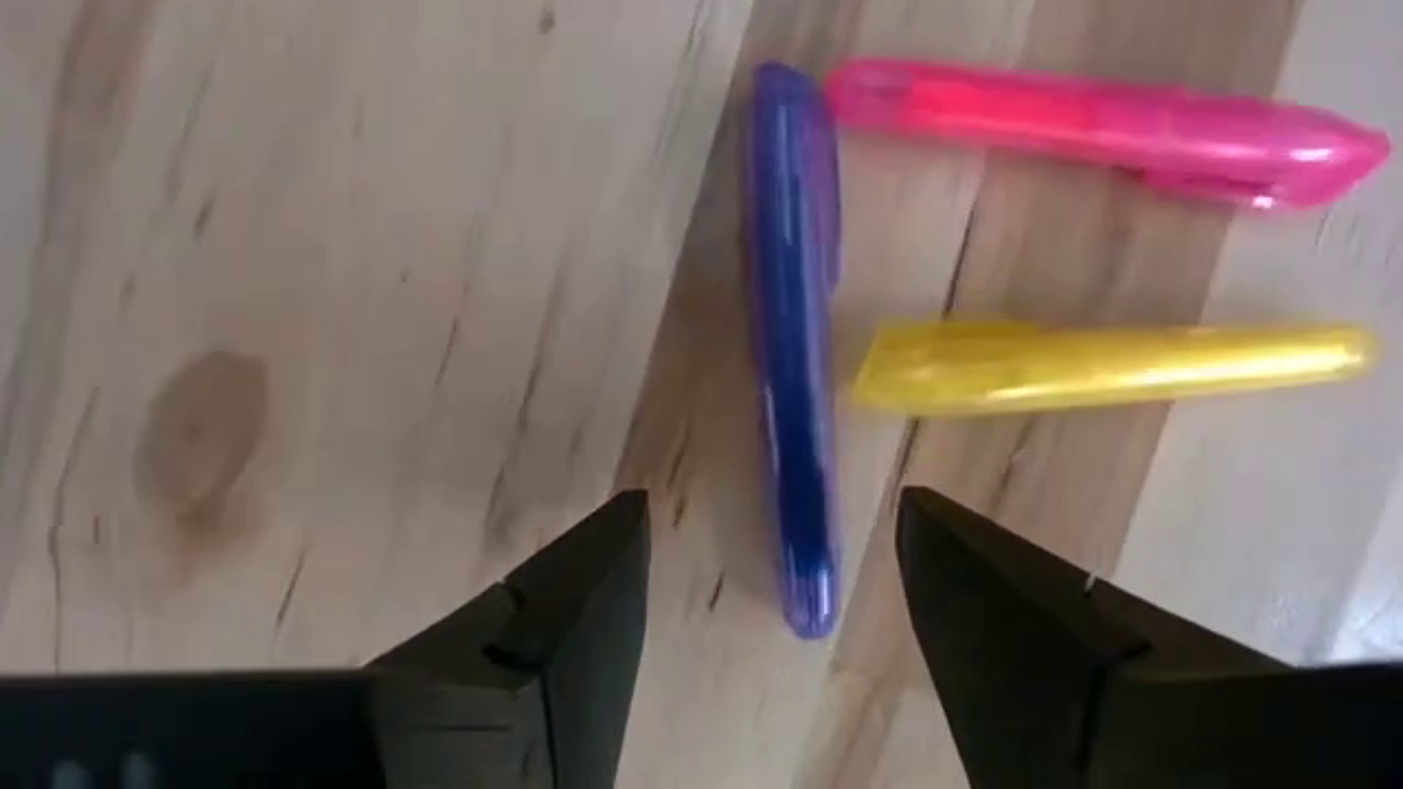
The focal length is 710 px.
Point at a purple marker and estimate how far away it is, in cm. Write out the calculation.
Pixel: (794, 332)
Edges: (794, 69), (794, 632)
Span in the image = 632 - 69 = 563 px
Physical span ≈ 9.0 cm
Depth = focal length * physical span / span in the image = 710 * 9.0 / 563 = 11.3 cm
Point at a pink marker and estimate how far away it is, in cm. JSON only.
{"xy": [1097, 126], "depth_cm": 11.2}
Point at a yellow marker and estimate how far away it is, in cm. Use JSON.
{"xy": [1108, 364], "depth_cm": 11.5}
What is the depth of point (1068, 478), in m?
0.12
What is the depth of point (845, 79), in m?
0.11
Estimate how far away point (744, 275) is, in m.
0.12
